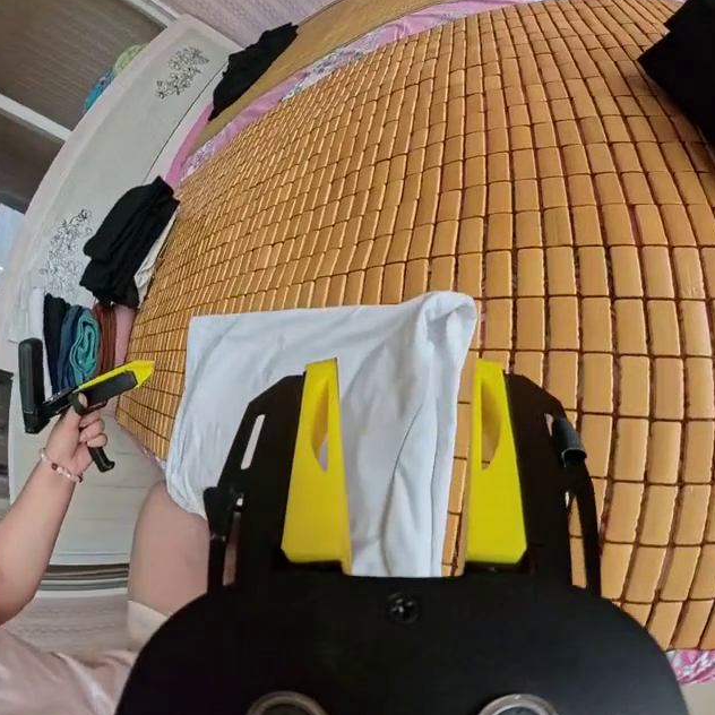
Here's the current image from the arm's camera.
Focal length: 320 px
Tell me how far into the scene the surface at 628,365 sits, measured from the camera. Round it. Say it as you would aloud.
Sixteen centimetres
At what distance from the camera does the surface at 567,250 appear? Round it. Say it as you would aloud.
Twenty centimetres
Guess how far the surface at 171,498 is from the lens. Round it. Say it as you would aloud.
Fifty-one centimetres
